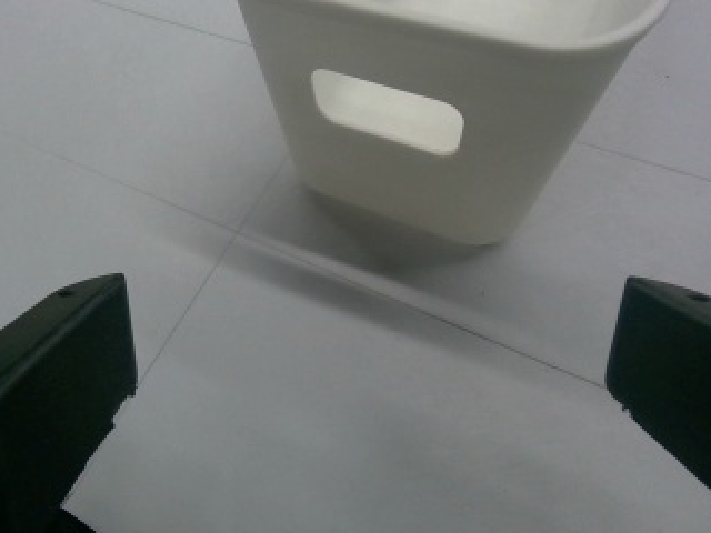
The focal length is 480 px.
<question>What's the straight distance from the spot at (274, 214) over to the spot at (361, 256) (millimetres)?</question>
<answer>Looks like 39 mm.</answer>
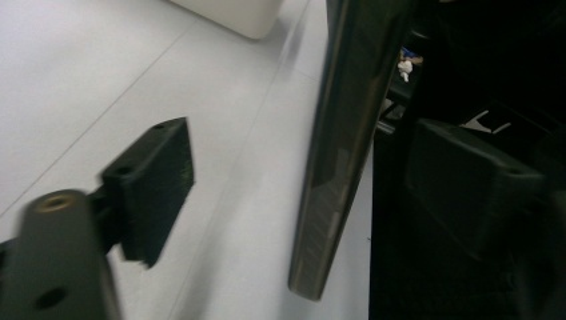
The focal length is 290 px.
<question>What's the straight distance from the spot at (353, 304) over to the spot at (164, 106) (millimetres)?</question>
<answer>Looks like 183 mm.</answer>
